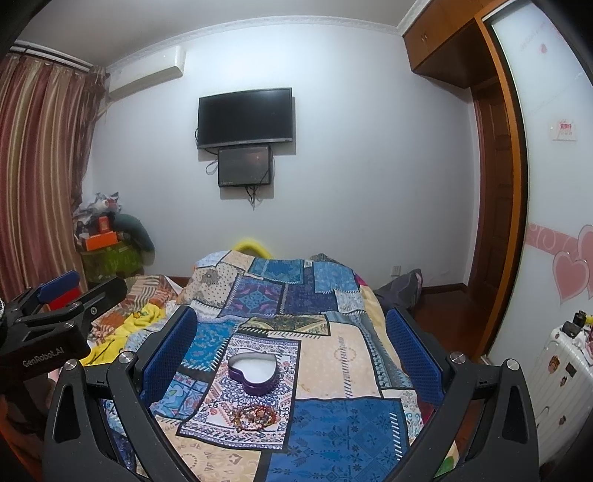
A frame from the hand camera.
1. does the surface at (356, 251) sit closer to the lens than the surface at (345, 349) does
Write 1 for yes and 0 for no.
0
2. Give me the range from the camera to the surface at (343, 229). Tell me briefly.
It's 1.76 m away.
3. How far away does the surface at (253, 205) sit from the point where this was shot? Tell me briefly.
Its depth is about 1.73 m.
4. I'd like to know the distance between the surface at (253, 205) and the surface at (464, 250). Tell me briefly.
Around 2.03 m, point to point.
